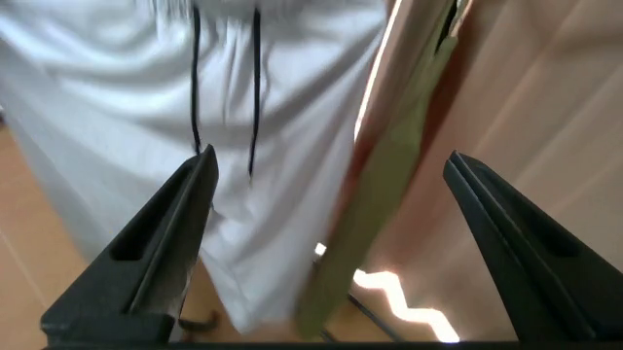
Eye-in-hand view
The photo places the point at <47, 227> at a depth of 109 centimetres.
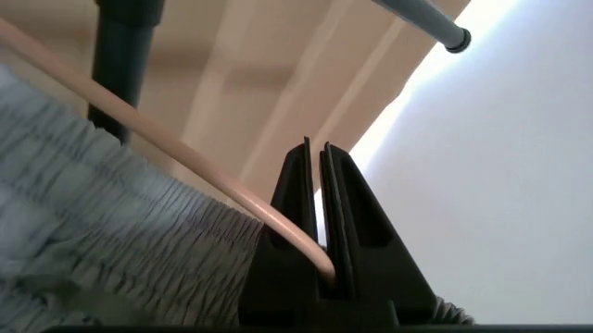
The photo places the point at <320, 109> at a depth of 70 centimetres.
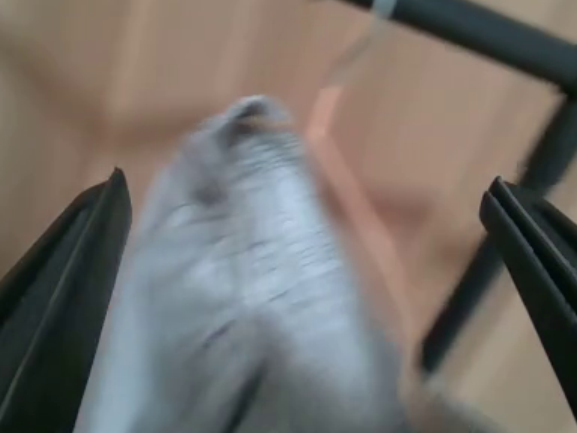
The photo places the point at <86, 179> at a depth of 43 centimetres.
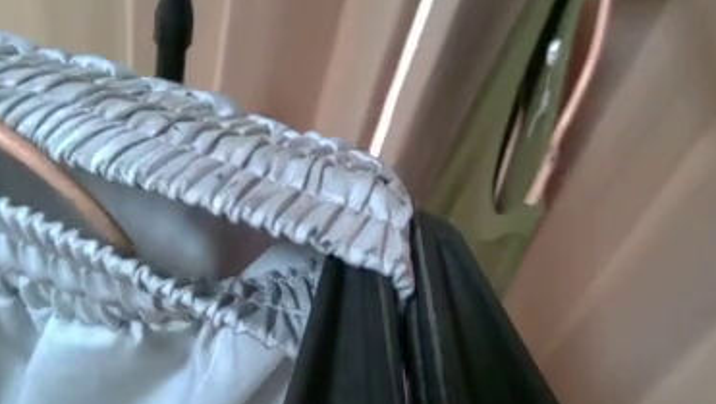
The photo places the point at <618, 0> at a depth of 45 centimetres.
